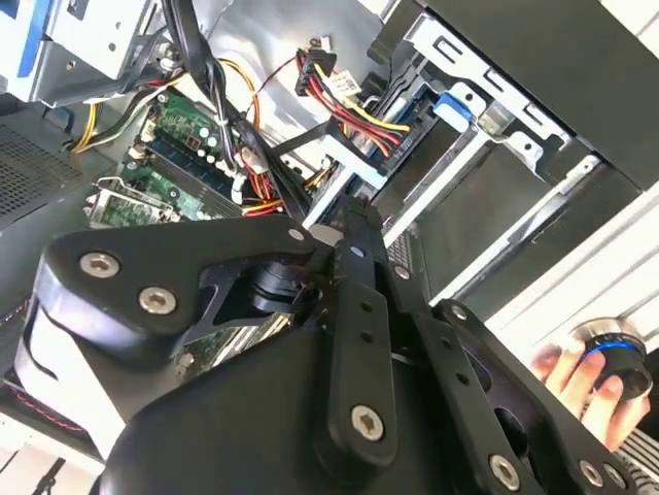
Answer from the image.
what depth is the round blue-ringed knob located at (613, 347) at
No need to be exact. 39 cm
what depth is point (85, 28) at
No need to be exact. 18 cm
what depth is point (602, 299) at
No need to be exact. 40 cm
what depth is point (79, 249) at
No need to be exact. 7 cm
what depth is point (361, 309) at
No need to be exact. 9 cm
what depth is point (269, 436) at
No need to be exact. 6 cm
